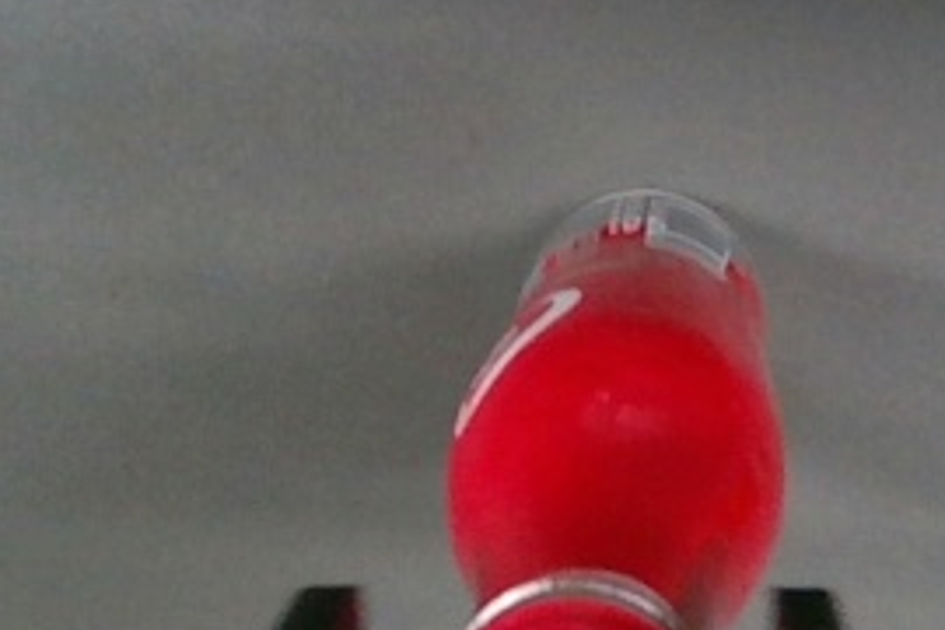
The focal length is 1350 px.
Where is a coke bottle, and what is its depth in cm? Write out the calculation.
Location: (621, 470)
Opposite edges: (453, 543), (768, 555)
Apparent span = sqrt((768 - 453)^2 + (555 - 543)^2) = 315 px
Physical span: about 4.4 cm
Depth = focal length * physical span / apparent span = 1350 * 4.4 / 315 = 18.9 cm
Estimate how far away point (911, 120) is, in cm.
29.9
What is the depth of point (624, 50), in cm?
29.7
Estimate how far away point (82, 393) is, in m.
0.314
